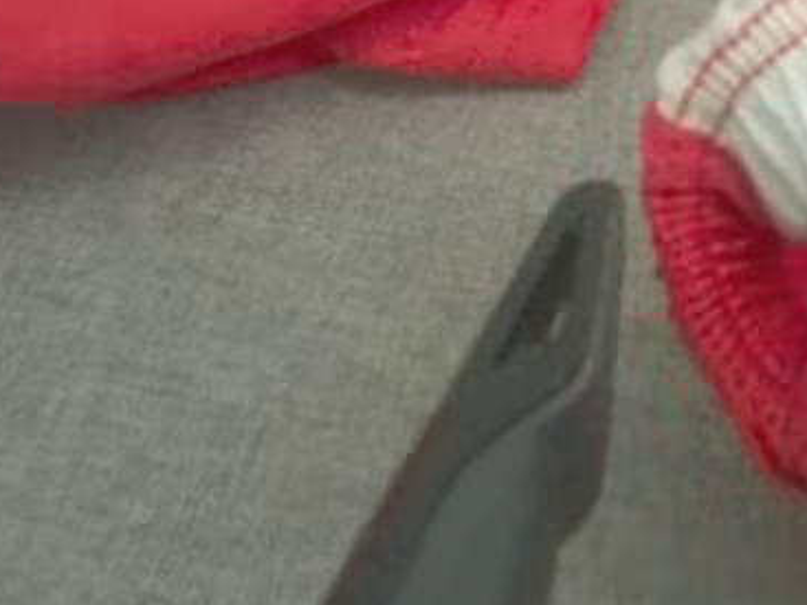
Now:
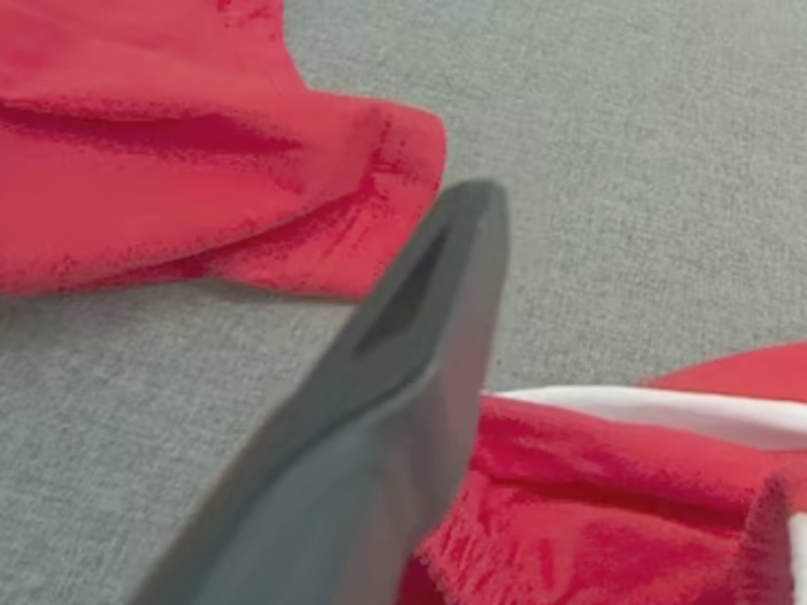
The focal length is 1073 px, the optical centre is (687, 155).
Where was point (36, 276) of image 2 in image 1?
[85, 76]
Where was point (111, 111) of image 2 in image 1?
out of view
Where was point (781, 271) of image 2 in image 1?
out of view
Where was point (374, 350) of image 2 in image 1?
on the gripper
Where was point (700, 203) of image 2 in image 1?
out of view
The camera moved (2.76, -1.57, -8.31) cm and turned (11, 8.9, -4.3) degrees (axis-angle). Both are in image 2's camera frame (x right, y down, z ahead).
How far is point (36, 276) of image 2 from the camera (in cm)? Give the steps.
In image 1: (85, 76)
Lens distortion: too large to triangulate
Estimated depth ≈ 21.4 cm
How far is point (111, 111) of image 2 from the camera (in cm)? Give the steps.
In image 1: out of view, so can't triangulate
Estimated depth ≈ 23.1 cm
